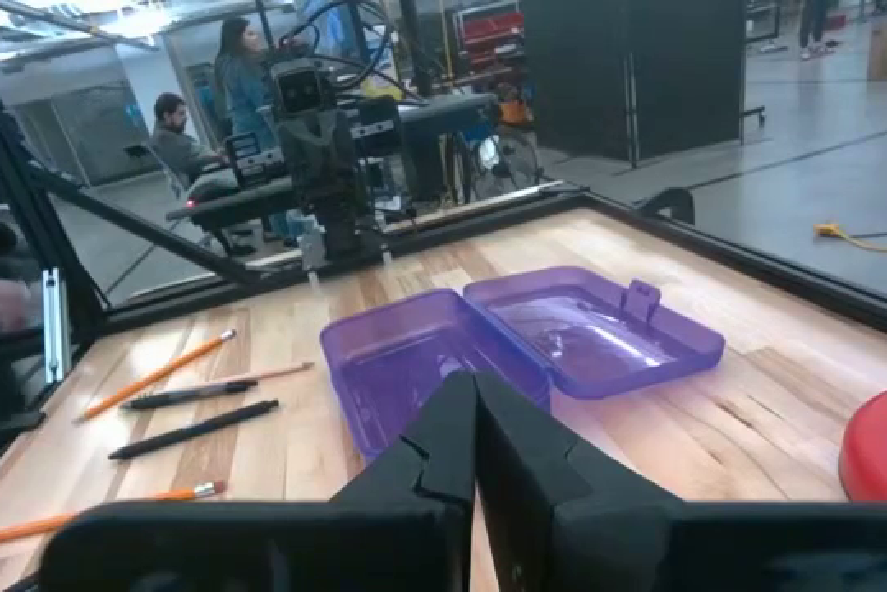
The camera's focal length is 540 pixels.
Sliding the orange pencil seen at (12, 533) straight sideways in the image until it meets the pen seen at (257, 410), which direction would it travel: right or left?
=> right
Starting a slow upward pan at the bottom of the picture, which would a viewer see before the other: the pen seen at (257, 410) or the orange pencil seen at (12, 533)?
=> the orange pencil
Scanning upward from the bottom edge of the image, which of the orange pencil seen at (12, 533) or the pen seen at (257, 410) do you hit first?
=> the orange pencil
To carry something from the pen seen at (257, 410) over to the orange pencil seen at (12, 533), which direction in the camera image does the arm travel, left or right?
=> left
